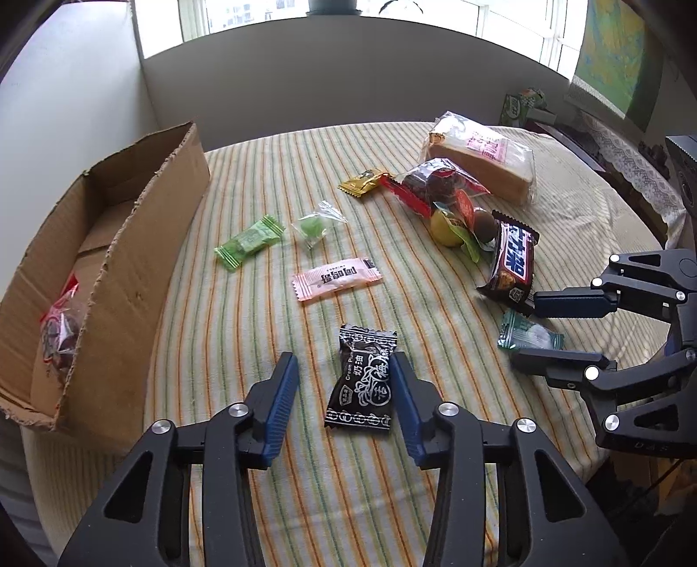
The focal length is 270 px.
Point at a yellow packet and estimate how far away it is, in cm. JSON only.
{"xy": [364, 183], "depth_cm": 20.0}
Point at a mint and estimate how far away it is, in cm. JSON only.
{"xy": [529, 337], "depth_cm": 12.5}
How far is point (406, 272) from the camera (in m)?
0.155
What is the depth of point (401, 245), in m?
0.171
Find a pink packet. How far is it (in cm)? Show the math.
Pixel: (336, 279)
Edges: (294, 290), (375, 266)
Apparent size = sqrt((375 - 294)^2 + (290 - 266)^2) = 84 px
Actual size: about 4.9 cm
Distance from the camera = focal length * actual size / apparent size = 270 * 4.9 / 84 = 15.8 cm
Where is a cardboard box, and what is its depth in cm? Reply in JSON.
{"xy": [126, 262], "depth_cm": 10.0}
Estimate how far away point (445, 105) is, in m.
0.647
